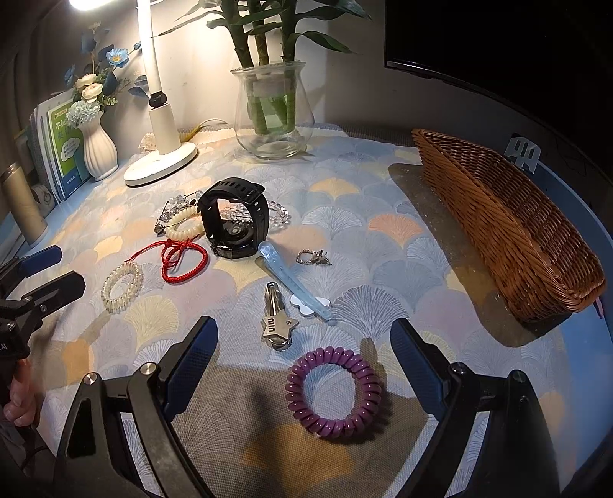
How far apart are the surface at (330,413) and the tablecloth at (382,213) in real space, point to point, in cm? 20
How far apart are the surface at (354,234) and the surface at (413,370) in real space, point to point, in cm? 15
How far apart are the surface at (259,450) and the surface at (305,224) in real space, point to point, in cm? 19
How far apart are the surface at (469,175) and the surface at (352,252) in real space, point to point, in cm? 14
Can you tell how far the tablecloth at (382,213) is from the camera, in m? 0.24
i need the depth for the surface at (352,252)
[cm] 20
